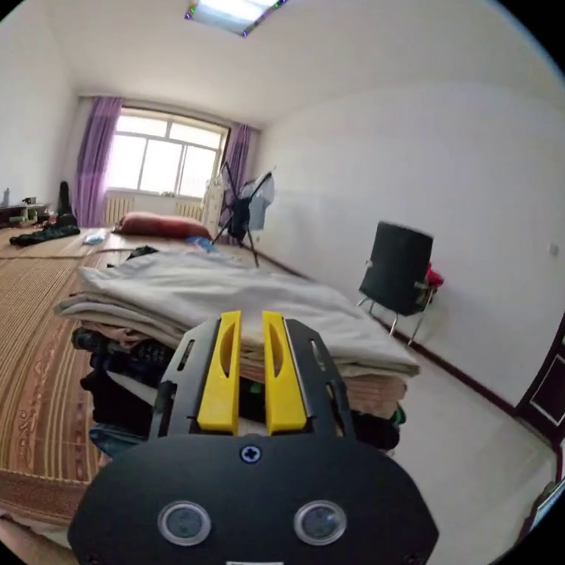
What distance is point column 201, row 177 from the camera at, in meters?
4.21 m

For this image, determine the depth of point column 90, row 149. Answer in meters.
2.30 m

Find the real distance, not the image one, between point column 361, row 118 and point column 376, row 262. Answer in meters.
2.14 m

